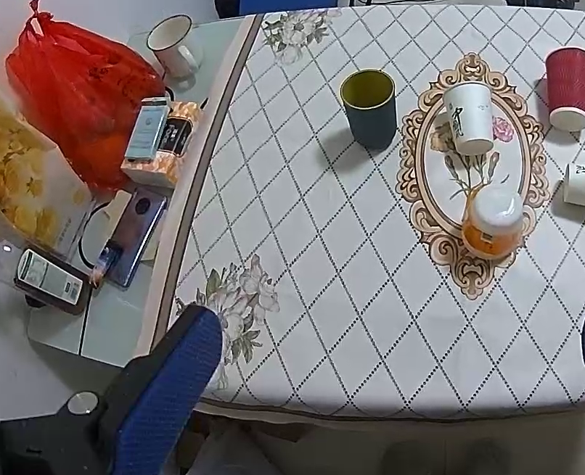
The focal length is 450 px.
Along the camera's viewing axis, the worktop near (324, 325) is 56.6cm out.
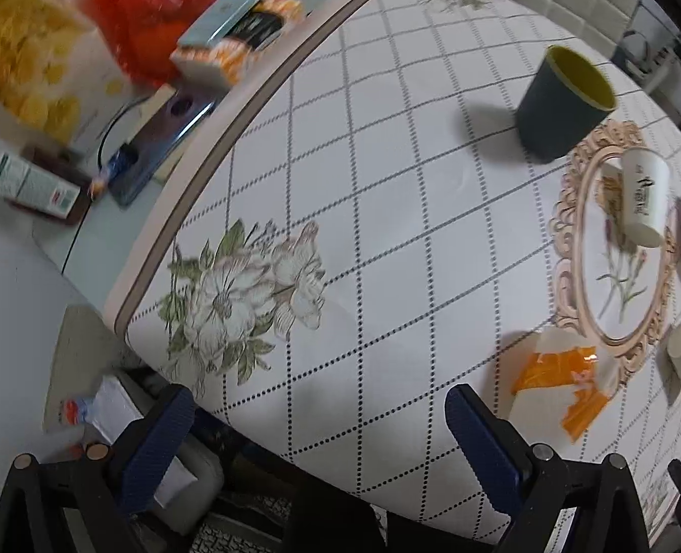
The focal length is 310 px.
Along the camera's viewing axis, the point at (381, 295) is 24.5cm out.
